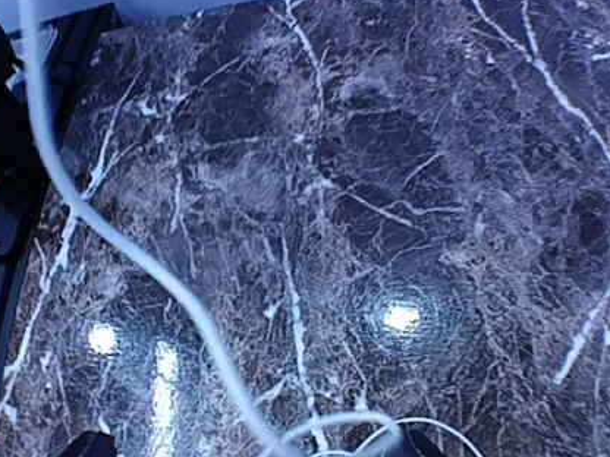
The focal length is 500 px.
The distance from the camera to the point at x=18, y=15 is nineteen inches.
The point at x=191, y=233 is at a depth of twelve inches.
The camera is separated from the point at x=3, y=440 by ten inches.
